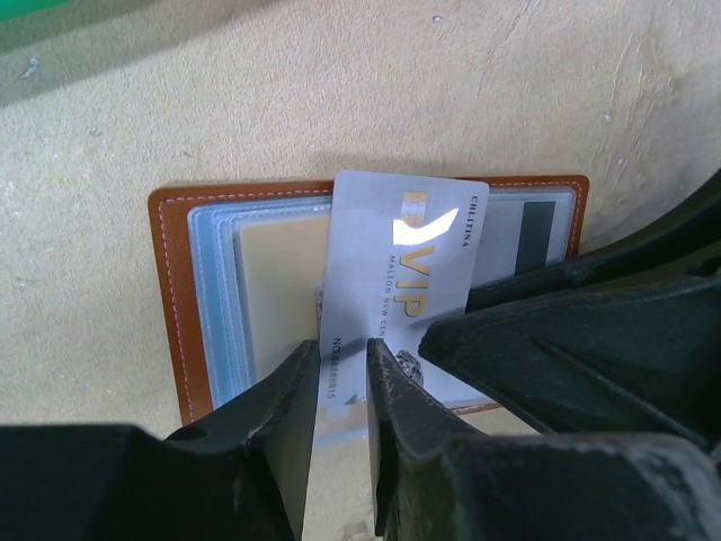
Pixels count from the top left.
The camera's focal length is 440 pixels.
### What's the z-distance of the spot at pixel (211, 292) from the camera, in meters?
Roughly 0.147 m from the viewpoint.

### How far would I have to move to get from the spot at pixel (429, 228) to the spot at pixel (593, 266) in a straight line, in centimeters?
Close to 5.8 cm.

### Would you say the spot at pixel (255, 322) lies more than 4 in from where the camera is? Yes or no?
Yes

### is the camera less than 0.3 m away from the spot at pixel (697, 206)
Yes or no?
Yes

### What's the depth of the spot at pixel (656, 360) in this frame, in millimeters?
Maybe 122 mm.

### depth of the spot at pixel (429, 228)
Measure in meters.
Around 0.150 m.

